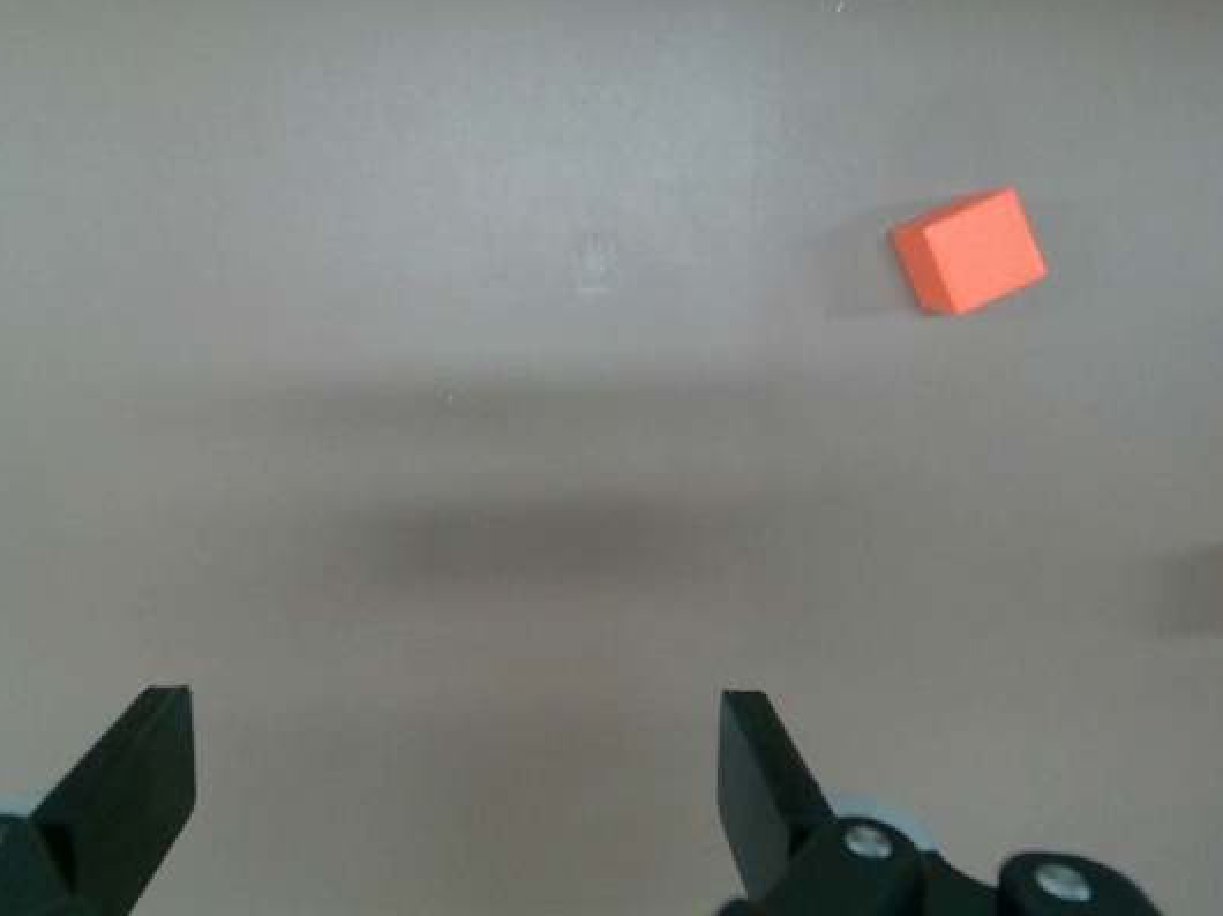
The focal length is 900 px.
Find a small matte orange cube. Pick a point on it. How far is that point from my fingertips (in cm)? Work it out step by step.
Where the fingertips would meet: pixel (458, 710), depth ≈ 16.4 cm
Small matte orange cube: pixel (972, 254), depth ≈ 45.6 cm
Ahead = object depth - fingertip depth = 45.6 - 16.4 = 29.2 cm
Right of the fingertips ≈ 24.5 cm
Down from the fingertips ≈ -12.2 cm
Total distance = √(ahead² + right² + down²) = √(29.2² + 24.5² + (-12.2)²) = 40.0 cm
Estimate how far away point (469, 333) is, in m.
0.52
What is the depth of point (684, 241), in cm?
50.9
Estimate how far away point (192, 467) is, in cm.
54.1
